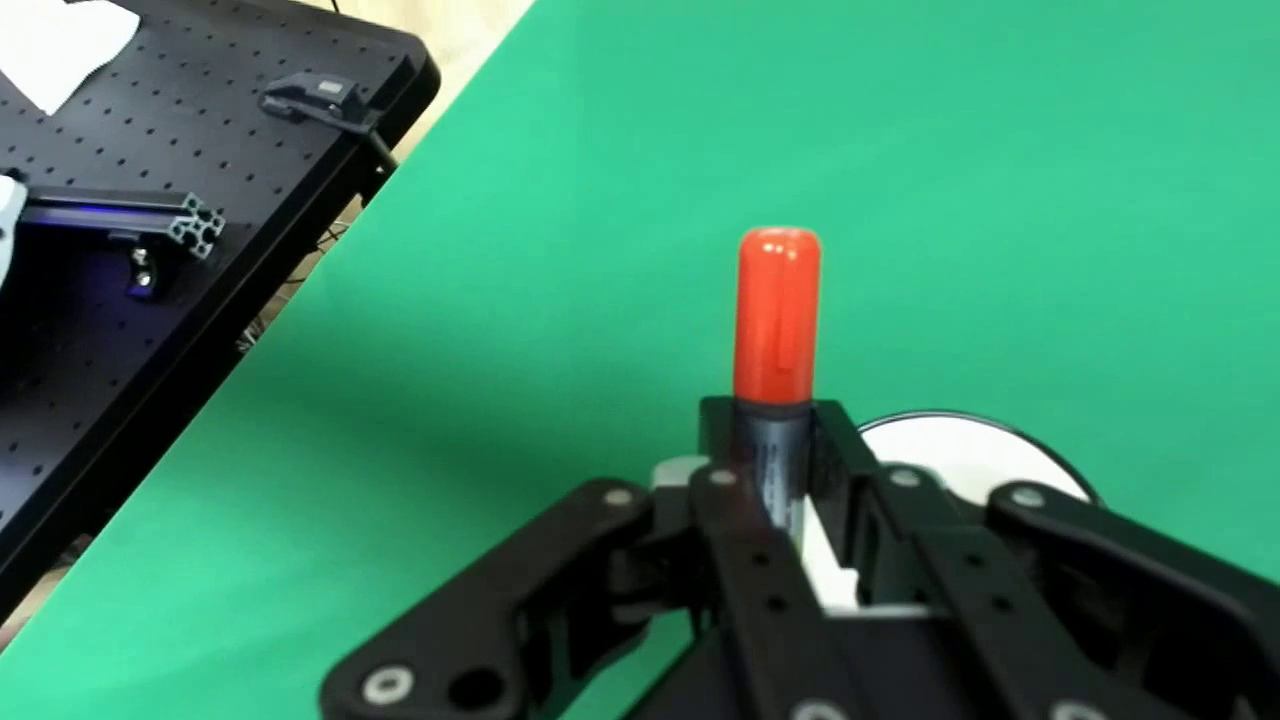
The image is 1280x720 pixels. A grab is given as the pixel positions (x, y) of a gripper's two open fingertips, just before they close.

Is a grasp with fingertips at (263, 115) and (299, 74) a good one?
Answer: No

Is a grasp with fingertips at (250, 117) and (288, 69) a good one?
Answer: No

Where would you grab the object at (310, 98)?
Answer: [[277, 135], [381, 81]]

